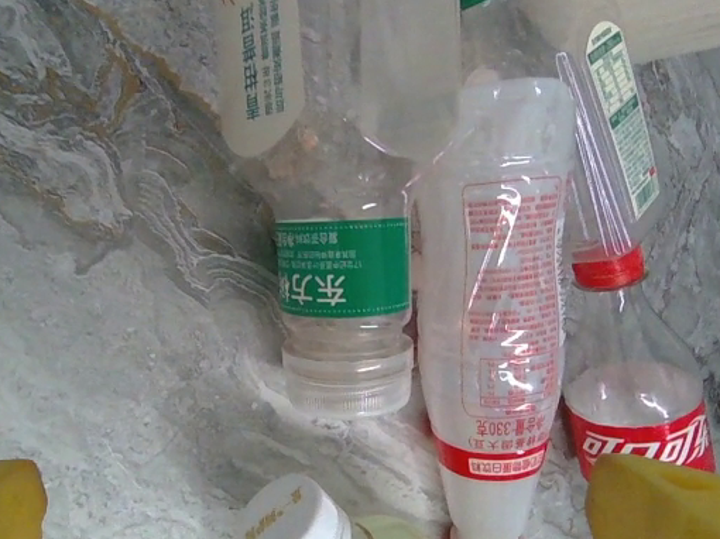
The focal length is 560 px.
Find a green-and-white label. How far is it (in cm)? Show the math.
Pixel: (343, 268)
Opposite edges: (278, 271), (408, 266)
Size in the image = √((408 − 278)² + (271 − 266)²) = 130 px
Real size ≈ 3.8 cm
Depth = focal length × real size ÷ size in the image = 560 × 3.8 ÷ 130 = 16.4 cm
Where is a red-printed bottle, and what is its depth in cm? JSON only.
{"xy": [631, 371], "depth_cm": 27.2}
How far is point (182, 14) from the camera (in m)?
0.17
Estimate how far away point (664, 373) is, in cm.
26.5
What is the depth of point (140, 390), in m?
0.17
